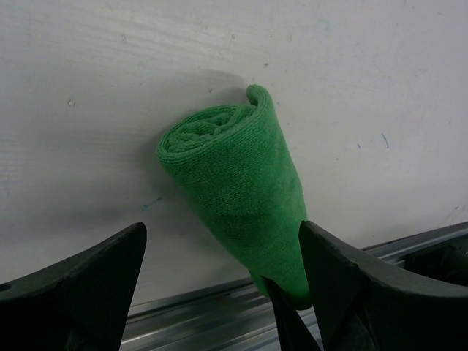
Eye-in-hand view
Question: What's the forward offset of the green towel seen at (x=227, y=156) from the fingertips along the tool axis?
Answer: 0.021m

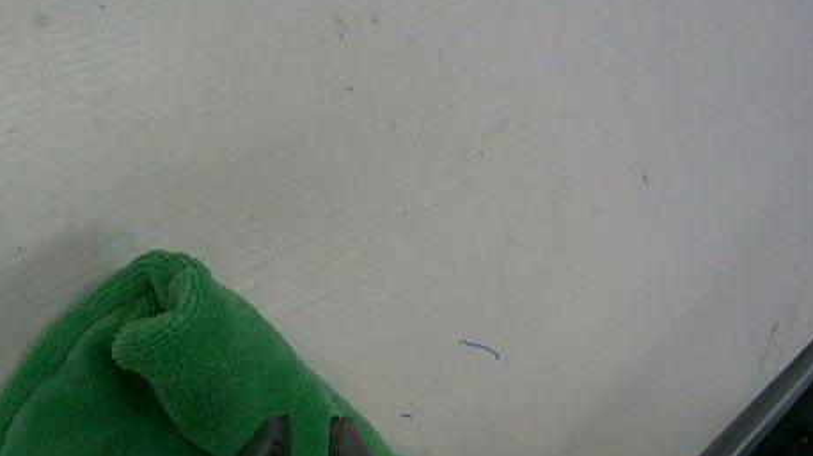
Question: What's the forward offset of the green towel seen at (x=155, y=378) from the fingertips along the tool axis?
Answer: 0.027m

